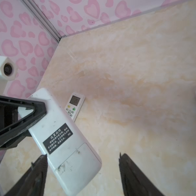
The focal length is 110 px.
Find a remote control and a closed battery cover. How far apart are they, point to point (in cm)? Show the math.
Remote control: at (61, 129), depth ≈ 14.5 cm
Closed battery cover: at (79, 162), depth ≈ 13.2 cm
Offset in the image plane ≈ 4.1 cm
Depth offset = 14.5 - 13.2 = 1.3 cm
Straight-line distance = √(offset in the image plane² + depth offset²) = √(4.1² + 1.3²) = 4.3 cm
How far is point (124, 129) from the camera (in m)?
0.26
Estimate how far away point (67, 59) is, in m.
0.52
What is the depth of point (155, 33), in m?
0.31
